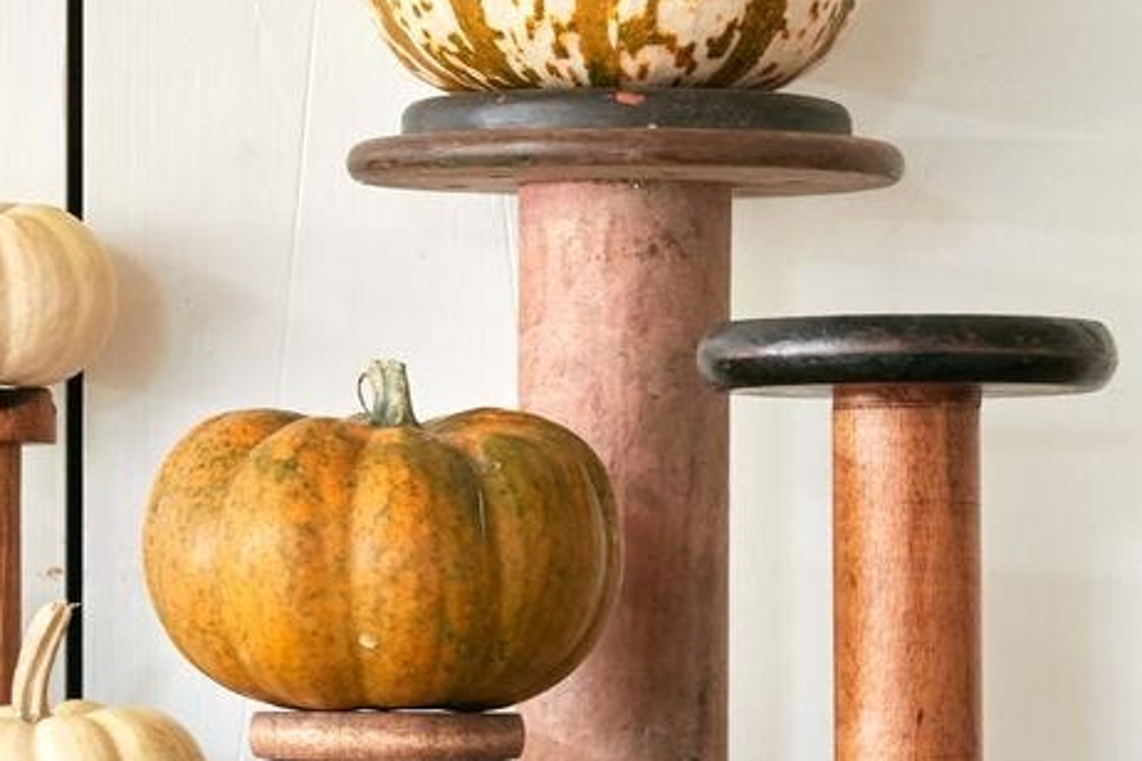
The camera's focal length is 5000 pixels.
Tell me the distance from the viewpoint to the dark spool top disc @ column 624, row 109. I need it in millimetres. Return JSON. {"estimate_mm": 1191}
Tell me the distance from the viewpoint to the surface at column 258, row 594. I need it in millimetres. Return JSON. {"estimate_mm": 1127}
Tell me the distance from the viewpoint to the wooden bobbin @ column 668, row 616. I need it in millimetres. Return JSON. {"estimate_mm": 1218}
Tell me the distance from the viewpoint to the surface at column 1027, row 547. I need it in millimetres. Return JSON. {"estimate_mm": 1289}
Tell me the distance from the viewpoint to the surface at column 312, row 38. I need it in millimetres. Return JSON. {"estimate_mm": 1296}
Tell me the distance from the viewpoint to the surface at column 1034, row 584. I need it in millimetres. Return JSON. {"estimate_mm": 1289}
